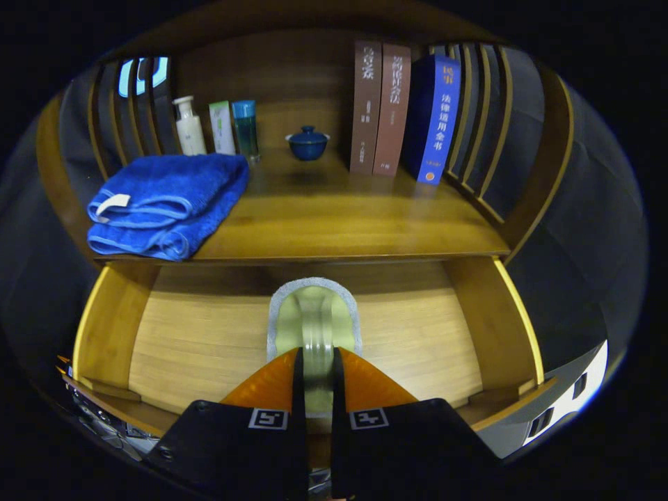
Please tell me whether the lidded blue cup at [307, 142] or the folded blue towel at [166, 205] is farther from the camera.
That's the lidded blue cup.

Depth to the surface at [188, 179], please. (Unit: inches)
The depth is 8.0 in.

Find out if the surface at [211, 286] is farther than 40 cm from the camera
no

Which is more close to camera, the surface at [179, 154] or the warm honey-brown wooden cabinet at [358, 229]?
That would be the warm honey-brown wooden cabinet at [358, 229].

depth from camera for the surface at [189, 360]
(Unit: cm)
It's 21.1 cm away.

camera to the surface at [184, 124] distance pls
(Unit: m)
I'd say 0.264 m.

